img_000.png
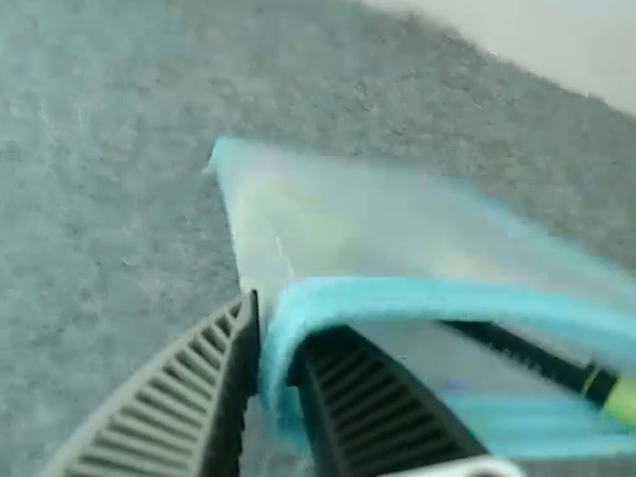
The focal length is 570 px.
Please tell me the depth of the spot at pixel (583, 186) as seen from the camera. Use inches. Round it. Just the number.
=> 13
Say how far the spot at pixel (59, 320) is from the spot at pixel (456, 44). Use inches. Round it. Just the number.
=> 10
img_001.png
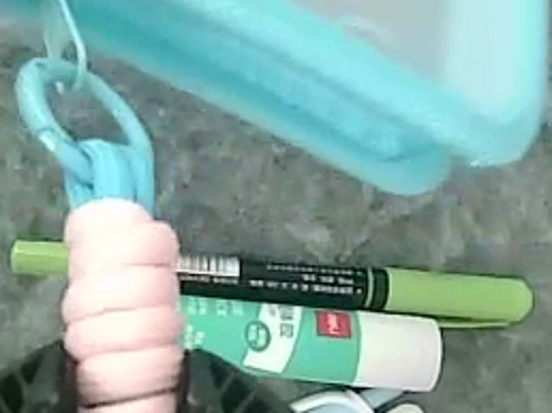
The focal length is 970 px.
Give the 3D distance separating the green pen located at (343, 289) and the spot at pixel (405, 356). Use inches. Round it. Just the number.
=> 1
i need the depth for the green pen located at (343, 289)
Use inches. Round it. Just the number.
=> 11
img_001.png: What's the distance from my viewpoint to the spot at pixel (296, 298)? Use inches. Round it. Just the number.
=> 10
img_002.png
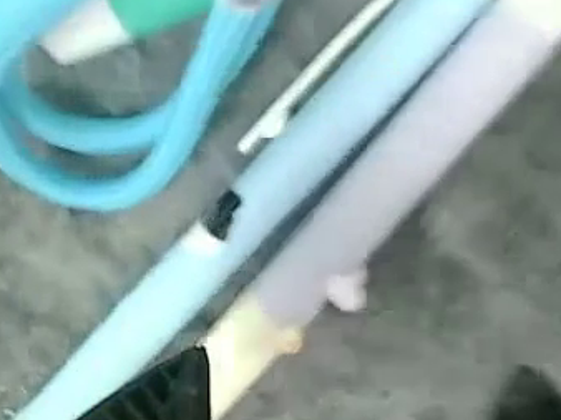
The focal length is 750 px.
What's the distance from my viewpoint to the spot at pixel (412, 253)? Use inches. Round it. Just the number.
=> 6
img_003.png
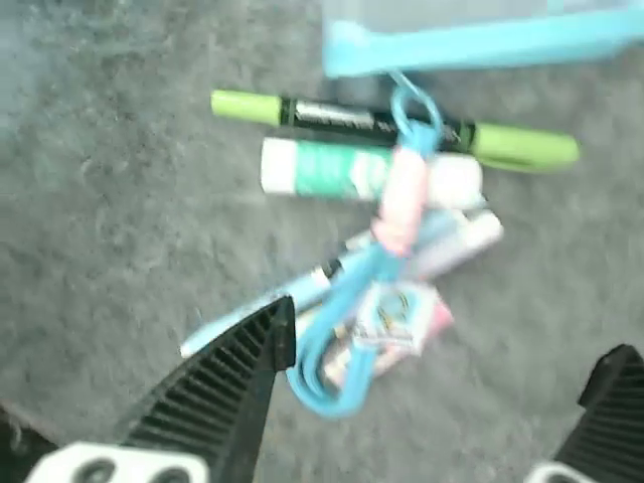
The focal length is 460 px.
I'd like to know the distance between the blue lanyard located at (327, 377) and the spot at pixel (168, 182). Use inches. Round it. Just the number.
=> 4
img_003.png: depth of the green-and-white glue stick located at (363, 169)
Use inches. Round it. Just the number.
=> 7
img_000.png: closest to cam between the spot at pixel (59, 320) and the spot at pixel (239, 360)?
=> spot at pixel (239, 360)
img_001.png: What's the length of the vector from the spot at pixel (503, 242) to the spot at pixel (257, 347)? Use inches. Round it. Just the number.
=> 3
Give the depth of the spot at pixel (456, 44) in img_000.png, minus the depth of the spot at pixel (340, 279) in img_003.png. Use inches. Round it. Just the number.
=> 5
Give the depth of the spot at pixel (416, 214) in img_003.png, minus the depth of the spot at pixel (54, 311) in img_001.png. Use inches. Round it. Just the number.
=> -4
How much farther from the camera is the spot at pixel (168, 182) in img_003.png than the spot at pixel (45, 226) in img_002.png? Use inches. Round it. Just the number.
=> 2
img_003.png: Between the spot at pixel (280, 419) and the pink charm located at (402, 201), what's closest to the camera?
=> pink charm located at (402, 201)
